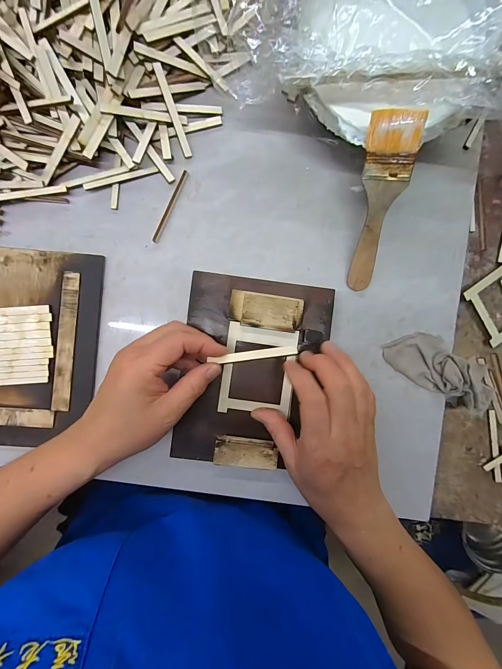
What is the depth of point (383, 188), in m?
0.262
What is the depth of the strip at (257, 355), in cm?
25.1
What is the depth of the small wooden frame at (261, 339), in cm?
28.9
